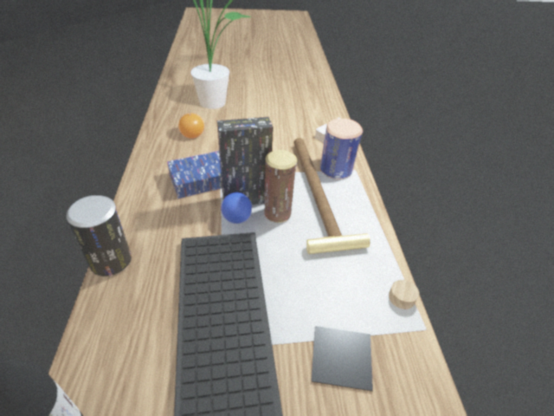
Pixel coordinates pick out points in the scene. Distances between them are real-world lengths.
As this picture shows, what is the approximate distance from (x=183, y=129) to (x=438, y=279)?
111.5 centimetres

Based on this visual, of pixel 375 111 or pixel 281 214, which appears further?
pixel 375 111

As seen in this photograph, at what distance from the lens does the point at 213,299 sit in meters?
0.569

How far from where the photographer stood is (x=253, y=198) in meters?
0.739

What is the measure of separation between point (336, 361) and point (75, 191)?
62.72 inches

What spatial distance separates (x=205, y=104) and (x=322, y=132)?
0.332m

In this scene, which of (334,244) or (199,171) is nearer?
(334,244)

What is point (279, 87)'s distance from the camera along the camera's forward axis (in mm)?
1139

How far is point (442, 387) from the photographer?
506mm

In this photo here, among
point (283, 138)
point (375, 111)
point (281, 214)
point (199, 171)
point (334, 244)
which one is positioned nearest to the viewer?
point (334, 244)

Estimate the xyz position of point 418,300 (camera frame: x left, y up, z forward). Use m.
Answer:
(-0.226, -0.147, 0.606)

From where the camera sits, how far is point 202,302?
22.22 inches

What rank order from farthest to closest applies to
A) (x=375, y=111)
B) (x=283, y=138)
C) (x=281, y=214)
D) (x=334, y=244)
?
1. (x=375, y=111)
2. (x=283, y=138)
3. (x=281, y=214)
4. (x=334, y=244)

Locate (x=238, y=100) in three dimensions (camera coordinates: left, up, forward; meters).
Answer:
(0.108, 0.300, 1.064)

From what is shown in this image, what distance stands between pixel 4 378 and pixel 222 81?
814 millimetres

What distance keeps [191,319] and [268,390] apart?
0.148m

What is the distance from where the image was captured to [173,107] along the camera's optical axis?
101.9cm

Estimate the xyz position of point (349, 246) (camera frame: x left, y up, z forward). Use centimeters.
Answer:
(-12.6, -6.7, 65.9)

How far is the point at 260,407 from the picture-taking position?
0.464 m

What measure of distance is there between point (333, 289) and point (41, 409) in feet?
1.343

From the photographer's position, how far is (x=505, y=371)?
120.3cm

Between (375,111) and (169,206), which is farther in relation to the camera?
(375,111)

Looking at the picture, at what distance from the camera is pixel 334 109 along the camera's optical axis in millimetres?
1052
